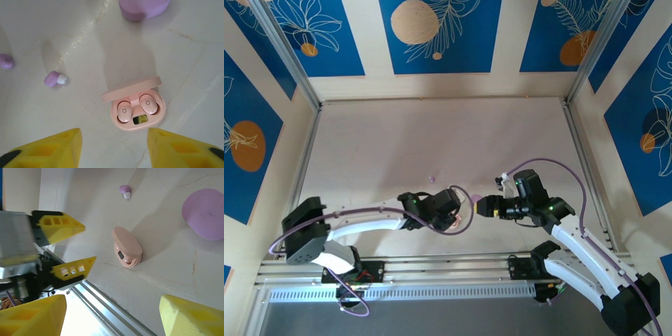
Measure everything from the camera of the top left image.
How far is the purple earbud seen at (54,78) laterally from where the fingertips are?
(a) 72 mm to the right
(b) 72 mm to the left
b
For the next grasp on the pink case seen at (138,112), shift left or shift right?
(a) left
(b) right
b
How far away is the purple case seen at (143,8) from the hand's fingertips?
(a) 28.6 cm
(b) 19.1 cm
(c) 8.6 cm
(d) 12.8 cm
d
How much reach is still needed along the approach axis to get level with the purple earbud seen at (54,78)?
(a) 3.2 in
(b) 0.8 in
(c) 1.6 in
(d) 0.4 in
a
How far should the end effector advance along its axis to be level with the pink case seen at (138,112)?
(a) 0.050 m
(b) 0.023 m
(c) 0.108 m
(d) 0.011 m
a
